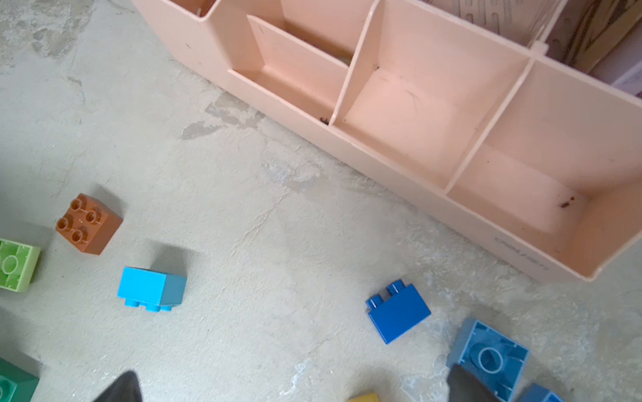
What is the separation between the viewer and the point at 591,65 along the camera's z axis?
17.6 cm

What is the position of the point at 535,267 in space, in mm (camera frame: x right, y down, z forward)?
(126, 37, 218)

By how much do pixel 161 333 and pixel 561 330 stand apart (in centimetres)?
26.7

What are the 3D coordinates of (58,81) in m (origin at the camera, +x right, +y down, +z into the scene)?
(-0.243, -0.103, 0.305)

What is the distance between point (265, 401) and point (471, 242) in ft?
0.562

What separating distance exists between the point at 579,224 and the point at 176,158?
28.8 centimetres

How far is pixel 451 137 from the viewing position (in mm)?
232

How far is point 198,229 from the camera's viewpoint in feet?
0.861

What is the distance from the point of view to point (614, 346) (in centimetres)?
22.9

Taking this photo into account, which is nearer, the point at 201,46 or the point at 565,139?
the point at 565,139

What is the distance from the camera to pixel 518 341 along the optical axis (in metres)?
0.232

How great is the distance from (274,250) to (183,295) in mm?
74

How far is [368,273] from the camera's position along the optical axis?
0.247 metres

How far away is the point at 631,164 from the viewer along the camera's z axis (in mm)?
194

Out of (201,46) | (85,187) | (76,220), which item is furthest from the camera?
(85,187)

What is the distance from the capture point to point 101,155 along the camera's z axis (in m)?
0.284

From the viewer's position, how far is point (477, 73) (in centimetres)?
19.9

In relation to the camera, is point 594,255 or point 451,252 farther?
point 451,252

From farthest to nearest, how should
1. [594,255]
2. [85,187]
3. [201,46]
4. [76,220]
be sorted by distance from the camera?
[85,187] > [76,220] > [201,46] > [594,255]

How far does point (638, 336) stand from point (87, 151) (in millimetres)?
415

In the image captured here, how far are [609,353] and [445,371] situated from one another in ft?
0.320

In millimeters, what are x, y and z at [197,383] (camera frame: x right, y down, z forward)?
(-86, 117, 236)
